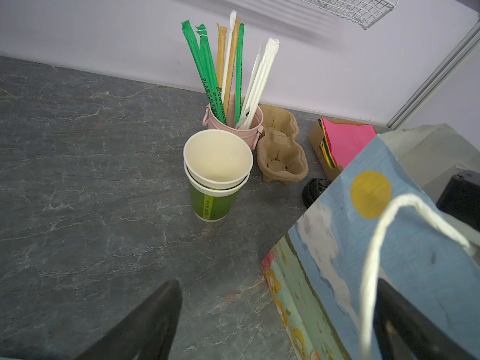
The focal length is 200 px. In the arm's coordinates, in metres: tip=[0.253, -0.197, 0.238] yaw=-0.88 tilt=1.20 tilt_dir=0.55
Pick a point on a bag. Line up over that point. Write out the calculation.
Bag: at (415, 264)
Going straight down, the gripper lands at: (209, 339)
Offset right in the picture ~ 0.082 m
Offset up in the picture ~ 0.016 m
Picture right, in the arm's axes = (cos(yaw), sin(yaw)) = (cos(-0.88), sin(-0.88)) = (0.637, -0.771)
Picture up, in the arm's axes = (-sin(yaw), cos(yaw)) = (0.771, 0.637)
Move = offset right * picture right + offset up * picture up = 0.082 * (0.637, -0.771) + 0.016 * (0.771, 0.637) = (0.065, -0.053) m
Target = tip + move = (0.253, -0.197) + (0.065, -0.053) = (0.318, -0.250) m
Length of the move = sqrt(0.065**2 + (-0.053)**2) = 0.084 m
Lined up before the move (within 0.02 m)? 0.084 >= 0.02, so no
